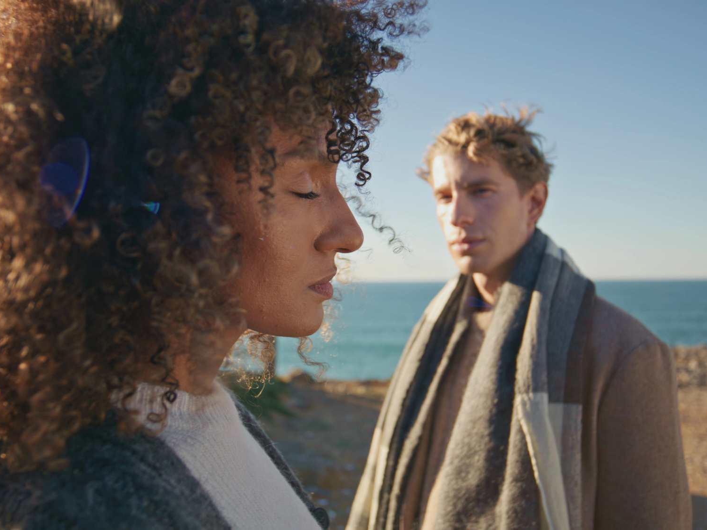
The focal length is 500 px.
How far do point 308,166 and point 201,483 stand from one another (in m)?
0.75

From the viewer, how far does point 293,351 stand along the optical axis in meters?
2.02

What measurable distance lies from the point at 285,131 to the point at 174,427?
2.31 ft

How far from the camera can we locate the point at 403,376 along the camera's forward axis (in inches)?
122

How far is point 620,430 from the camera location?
7.06 ft

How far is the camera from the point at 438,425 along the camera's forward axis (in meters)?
2.76

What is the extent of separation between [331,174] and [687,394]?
33.9 ft

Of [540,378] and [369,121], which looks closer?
[369,121]

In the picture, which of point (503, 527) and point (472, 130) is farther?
point (472, 130)

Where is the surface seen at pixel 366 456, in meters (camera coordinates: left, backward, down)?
(-0.18, -7.00, 2.71)

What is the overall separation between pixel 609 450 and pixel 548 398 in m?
0.32

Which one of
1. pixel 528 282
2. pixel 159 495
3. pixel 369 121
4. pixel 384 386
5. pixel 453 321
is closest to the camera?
pixel 159 495

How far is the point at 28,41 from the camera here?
36.1 inches

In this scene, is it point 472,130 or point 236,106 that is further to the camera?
point 472,130

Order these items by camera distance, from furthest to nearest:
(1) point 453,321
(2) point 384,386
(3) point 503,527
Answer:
(2) point 384,386 > (1) point 453,321 > (3) point 503,527

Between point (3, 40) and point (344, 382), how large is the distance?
1310cm

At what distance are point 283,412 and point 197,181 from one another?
7857 mm

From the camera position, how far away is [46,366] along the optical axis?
2.75 feet

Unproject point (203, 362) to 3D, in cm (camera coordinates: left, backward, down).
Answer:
(34, -110, 22)

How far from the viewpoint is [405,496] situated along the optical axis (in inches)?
103

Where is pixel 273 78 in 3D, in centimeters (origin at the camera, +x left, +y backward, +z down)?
(17, -105, -40)

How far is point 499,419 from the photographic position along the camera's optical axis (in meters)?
2.36

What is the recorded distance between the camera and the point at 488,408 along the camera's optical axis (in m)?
2.40
